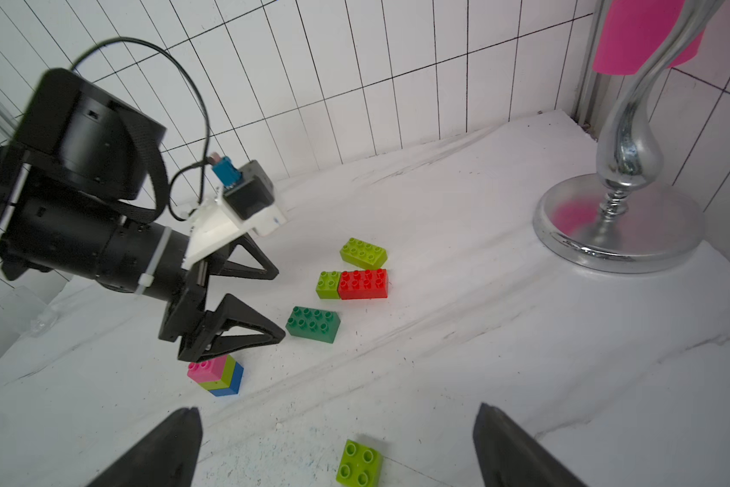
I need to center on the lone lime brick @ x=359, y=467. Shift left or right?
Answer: right
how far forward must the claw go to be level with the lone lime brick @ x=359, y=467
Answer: 3.4 inches
